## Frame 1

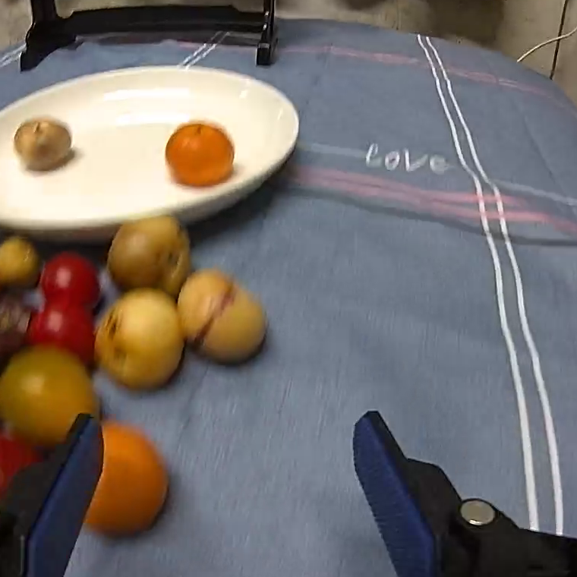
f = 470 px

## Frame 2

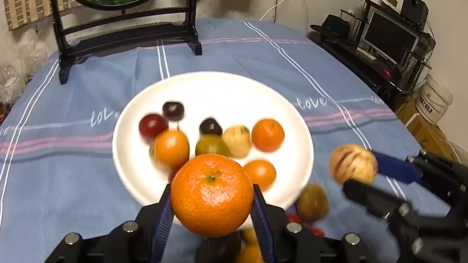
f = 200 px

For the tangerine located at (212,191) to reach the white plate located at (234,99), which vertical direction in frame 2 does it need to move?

up

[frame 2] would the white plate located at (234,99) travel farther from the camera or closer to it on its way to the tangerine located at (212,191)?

closer

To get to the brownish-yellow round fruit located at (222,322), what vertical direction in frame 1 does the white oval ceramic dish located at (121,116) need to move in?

down

